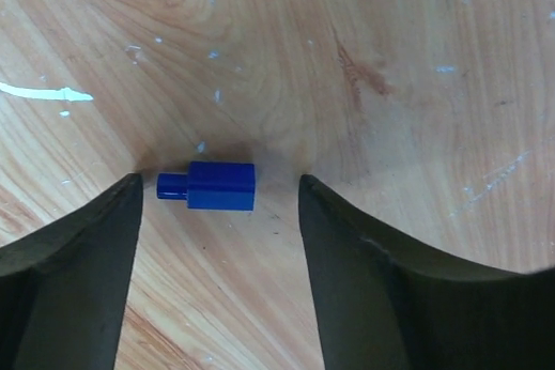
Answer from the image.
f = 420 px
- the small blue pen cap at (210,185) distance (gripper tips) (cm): 1
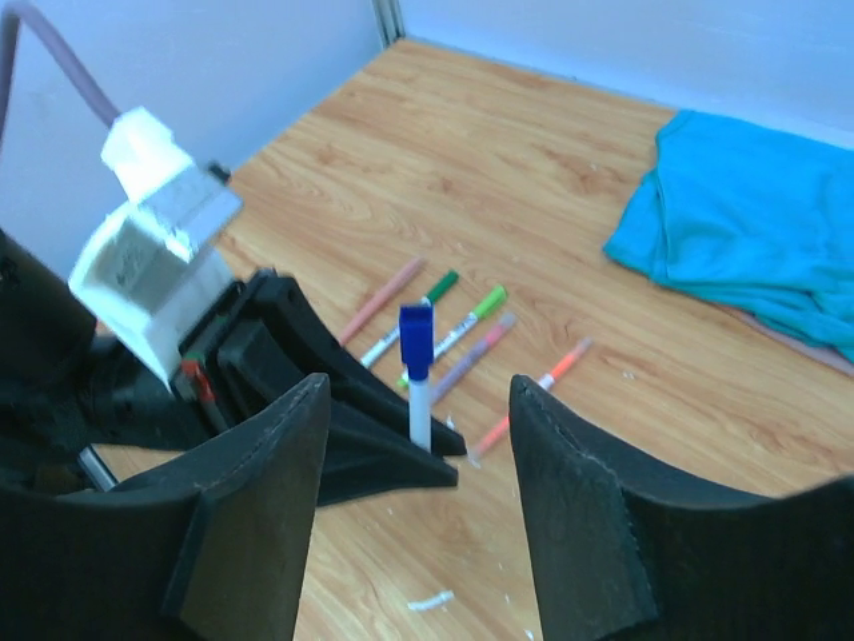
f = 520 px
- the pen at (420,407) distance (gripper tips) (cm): 8
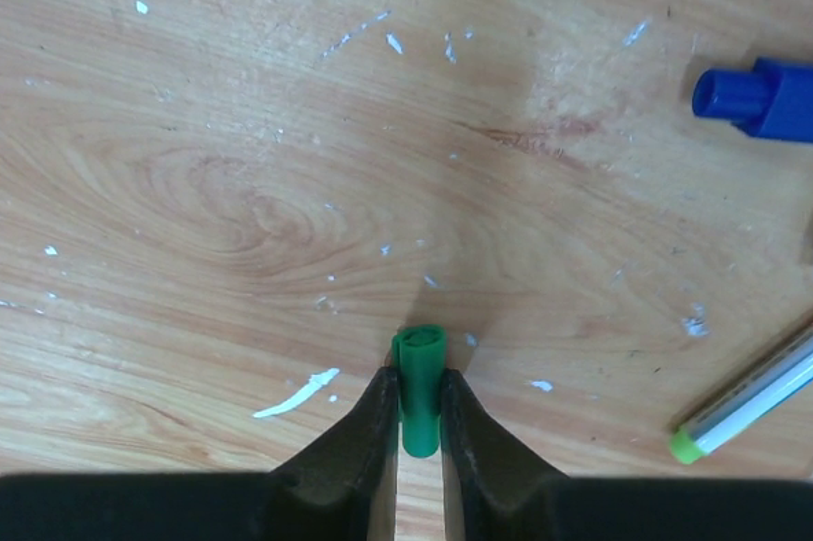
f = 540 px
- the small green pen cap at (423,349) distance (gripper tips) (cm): 2
